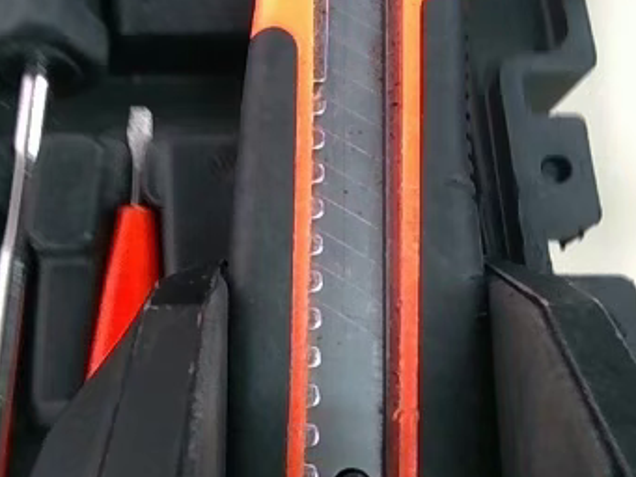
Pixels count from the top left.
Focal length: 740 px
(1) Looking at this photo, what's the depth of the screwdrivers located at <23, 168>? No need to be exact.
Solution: 0.12 m.
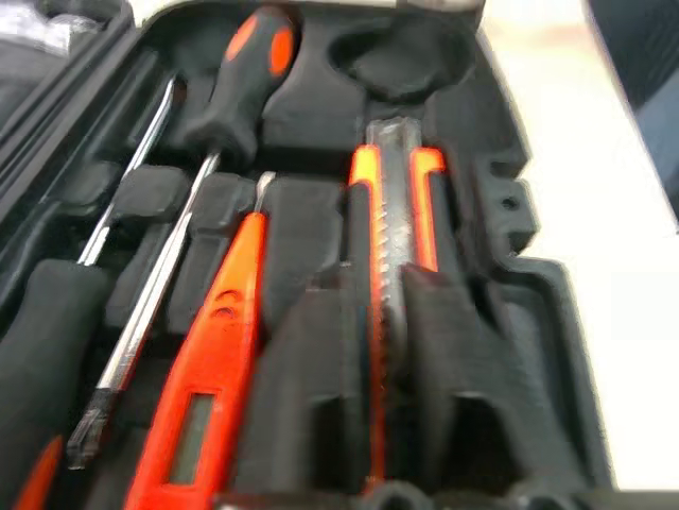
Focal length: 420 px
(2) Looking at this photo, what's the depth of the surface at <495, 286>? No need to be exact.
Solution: 0.10 m.
